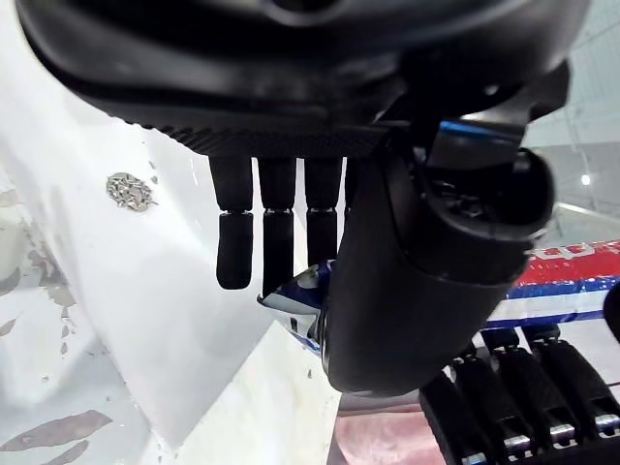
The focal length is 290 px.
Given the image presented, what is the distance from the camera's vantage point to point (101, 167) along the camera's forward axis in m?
0.336

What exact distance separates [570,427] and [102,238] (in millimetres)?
380

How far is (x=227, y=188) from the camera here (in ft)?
0.395

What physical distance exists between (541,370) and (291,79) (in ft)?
0.486

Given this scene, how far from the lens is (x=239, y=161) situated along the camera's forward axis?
114mm

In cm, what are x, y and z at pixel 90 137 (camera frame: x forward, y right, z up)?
(33.5, -26.7, 12.3)

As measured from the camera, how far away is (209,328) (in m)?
0.315

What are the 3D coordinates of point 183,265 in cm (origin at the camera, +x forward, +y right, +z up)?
(36.6, -17.5, -2.7)

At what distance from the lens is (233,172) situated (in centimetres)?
11.6

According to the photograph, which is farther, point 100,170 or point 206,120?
point 100,170

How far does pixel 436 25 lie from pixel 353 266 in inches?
1.67

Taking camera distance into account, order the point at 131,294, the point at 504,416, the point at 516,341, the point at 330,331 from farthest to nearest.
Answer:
the point at 131,294
the point at 516,341
the point at 504,416
the point at 330,331

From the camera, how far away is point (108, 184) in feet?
1.102

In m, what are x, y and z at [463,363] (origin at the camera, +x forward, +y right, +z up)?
(0.135, 0.064, -0.055)

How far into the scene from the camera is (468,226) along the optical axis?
0.045 meters

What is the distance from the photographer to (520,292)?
134mm

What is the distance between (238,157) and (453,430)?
13.9cm

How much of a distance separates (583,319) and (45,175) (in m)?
0.417

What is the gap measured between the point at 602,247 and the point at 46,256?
27.5 centimetres

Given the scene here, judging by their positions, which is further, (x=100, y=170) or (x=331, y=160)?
(x=100, y=170)

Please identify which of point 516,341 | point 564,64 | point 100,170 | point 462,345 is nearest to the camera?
point 564,64

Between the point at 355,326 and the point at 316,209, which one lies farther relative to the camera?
the point at 316,209

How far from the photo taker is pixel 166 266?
0.346 metres
